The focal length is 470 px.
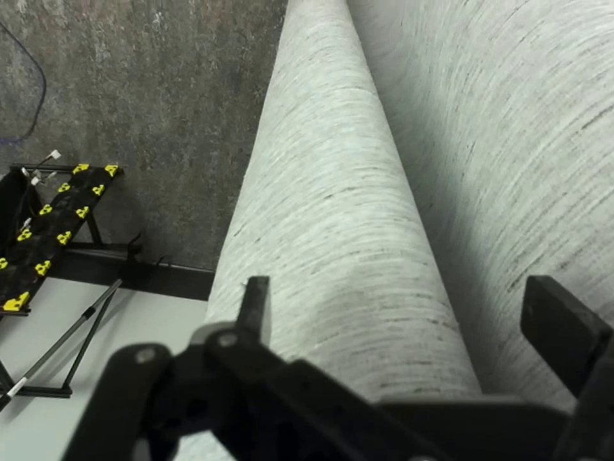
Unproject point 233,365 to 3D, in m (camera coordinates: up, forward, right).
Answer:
(-0.030, 0.104, -0.016)

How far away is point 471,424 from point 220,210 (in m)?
1.635

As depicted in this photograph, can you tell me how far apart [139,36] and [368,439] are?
148.0 centimetres

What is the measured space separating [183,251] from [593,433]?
181.4 cm

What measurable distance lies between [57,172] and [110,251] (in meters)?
0.357

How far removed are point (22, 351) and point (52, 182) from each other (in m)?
0.539

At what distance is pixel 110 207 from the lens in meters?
1.708

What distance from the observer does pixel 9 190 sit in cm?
154.2

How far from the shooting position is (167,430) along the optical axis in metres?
0.113

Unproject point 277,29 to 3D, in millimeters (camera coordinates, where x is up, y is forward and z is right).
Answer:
(556, 1298, -82)

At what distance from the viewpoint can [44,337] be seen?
1.469 meters

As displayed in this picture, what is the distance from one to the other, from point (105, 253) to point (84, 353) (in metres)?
0.452

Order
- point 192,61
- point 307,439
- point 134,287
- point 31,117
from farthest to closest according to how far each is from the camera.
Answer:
point 134,287 → point 31,117 → point 192,61 → point 307,439

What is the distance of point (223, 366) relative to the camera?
0.105 m

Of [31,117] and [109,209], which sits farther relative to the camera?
[109,209]

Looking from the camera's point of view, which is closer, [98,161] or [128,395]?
[128,395]

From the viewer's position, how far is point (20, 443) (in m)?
1.248

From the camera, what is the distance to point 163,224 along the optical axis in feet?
5.709

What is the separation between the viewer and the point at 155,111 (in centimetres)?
147.2

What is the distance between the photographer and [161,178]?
162.2 centimetres

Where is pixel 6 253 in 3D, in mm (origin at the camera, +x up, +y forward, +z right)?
(-62, 1234, -793)

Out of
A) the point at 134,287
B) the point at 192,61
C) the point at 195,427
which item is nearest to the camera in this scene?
the point at 195,427

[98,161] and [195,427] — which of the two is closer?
[195,427]
